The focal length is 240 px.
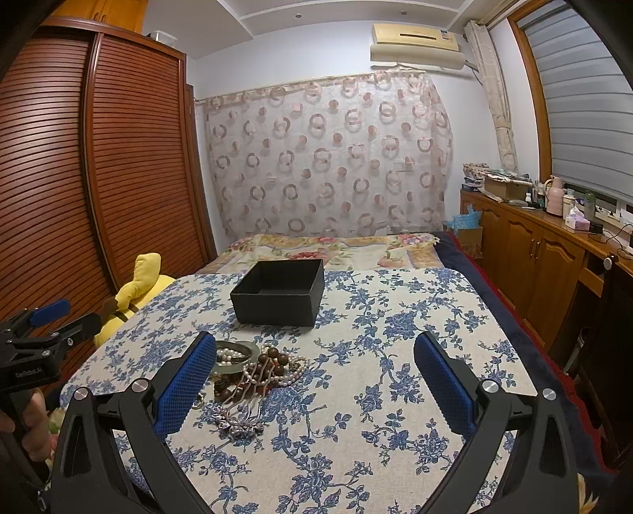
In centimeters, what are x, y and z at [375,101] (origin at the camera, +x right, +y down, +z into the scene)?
(53.0, -146.6, 174.7)

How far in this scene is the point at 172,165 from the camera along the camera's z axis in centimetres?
110.2

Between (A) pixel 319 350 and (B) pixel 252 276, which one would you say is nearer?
(A) pixel 319 350

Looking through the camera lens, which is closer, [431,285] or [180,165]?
[431,285]

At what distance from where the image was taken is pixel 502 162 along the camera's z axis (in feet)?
4.861

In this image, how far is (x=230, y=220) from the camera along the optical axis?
93.19 inches

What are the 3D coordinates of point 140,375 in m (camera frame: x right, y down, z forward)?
(-0.259, 0.161, 0.265)

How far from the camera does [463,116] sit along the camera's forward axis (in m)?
1.638

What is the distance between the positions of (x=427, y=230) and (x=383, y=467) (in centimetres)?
227.3

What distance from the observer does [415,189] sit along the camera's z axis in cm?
200.0

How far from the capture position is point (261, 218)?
232.2cm

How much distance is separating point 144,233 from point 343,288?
3.283 feet

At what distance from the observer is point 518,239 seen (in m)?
1.135

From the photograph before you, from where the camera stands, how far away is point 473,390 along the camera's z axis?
6.0 centimetres

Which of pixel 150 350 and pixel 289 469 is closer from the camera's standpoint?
pixel 289 469

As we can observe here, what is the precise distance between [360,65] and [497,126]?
133.2cm

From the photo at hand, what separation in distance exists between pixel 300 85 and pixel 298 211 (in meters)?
1.225
